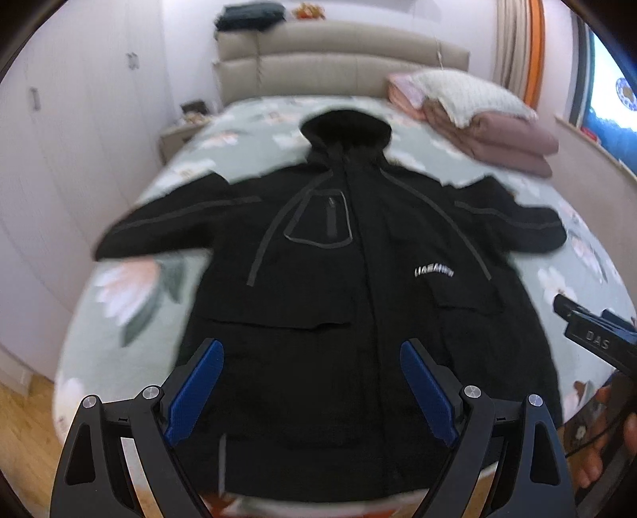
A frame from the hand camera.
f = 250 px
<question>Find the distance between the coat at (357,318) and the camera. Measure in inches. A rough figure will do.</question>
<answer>12 inches</answer>
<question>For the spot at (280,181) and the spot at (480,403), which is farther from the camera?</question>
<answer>the spot at (280,181)</answer>
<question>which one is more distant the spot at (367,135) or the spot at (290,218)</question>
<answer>the spot at (367,135)</answer>
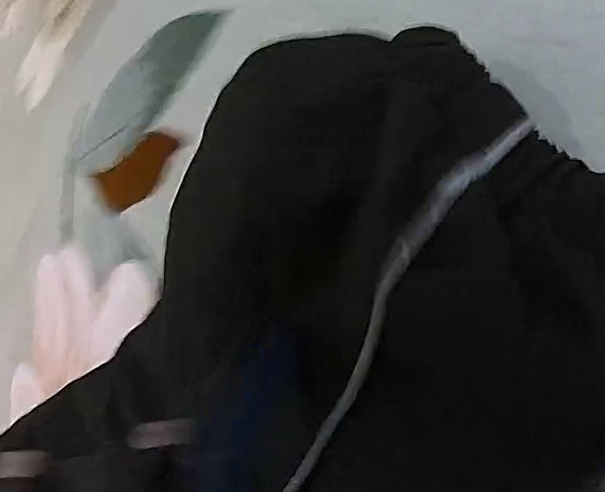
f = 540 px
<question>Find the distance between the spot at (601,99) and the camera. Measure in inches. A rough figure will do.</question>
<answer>5 inches</answer>
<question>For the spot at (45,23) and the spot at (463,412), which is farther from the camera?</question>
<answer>the spot at (45,23)</answer>
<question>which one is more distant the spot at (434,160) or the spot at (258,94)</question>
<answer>the spot at (258,94)</answer>
